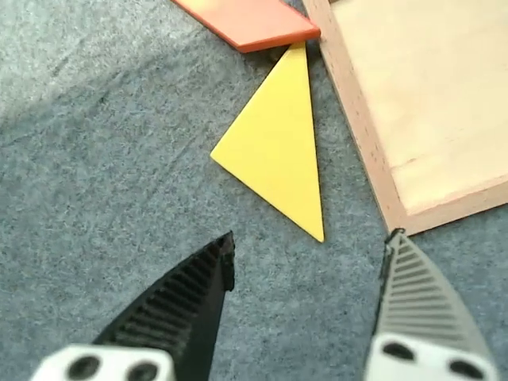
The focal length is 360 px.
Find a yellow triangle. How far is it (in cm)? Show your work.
Position in the image: (267, 148)
Opposite edges: (212, 152), (314, 142)
Size in the image = √((314 - 212)² + (152 - 142)²) = 102 px
Actual size ≈ 4.8 cm
Distance = focal length · actual size / size in the image = 360 · 4.8 / 102 = 16.9 cm
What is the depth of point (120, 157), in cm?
18.2
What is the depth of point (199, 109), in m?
0.173
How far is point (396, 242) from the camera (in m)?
0.114
